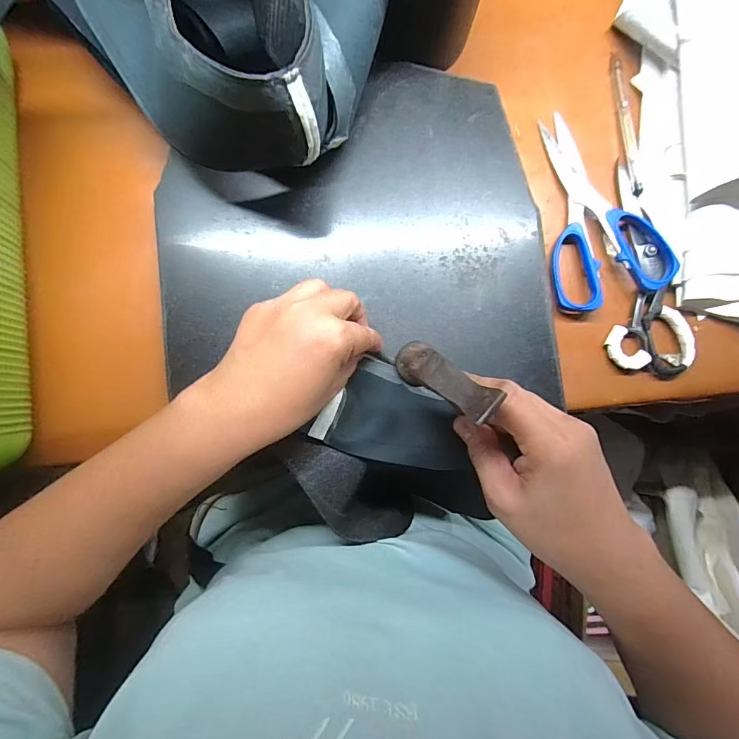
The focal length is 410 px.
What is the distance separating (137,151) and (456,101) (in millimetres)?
281

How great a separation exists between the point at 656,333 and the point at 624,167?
15.1 cm

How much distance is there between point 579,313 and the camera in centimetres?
36.4

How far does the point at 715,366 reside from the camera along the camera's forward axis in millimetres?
368

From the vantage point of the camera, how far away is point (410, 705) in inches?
8.11

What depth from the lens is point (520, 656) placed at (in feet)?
0.73

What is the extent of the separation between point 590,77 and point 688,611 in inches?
17.09

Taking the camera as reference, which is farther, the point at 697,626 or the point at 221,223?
the point at 221,223

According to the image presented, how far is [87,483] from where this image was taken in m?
0.24

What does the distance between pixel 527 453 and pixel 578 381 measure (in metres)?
0.17

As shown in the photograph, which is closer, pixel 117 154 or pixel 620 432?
pixel 117 154

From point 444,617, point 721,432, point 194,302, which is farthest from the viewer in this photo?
point 721,432

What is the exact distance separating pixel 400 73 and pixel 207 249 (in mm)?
220

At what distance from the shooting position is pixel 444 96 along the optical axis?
0.35 m

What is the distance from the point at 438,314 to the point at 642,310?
0.604 ft

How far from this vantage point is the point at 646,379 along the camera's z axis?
361 mm

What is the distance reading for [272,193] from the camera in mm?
342

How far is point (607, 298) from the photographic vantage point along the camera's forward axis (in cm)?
36.5

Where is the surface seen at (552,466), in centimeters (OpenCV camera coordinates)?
(9.9, 5.2, 22.3)

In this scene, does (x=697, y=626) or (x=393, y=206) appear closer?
(x=697, y=626)

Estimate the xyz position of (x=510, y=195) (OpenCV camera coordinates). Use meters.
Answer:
(0.119, -0.147, 0.349)

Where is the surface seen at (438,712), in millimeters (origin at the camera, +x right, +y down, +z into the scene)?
(34, 169, 203)

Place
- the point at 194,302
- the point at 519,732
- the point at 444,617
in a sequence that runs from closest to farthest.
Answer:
the point at 519,732 < the point at 444,617 < the point at 194,302
